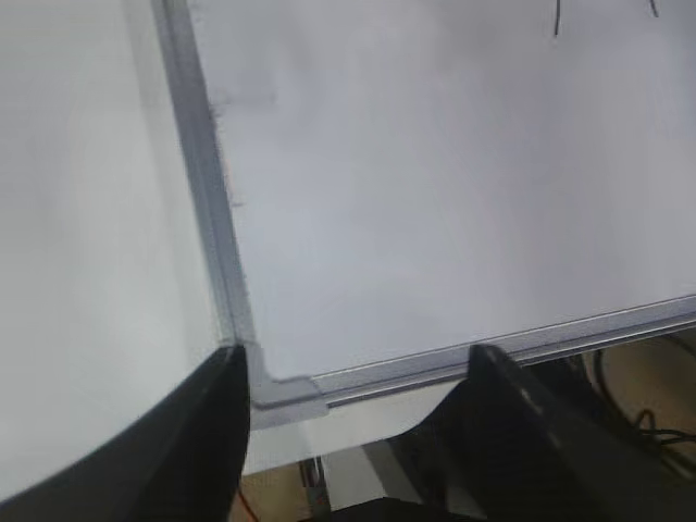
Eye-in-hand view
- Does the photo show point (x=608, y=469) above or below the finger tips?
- below
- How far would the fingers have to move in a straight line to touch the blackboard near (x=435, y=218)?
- approximately 179 mm
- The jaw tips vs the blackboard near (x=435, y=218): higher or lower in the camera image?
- lower
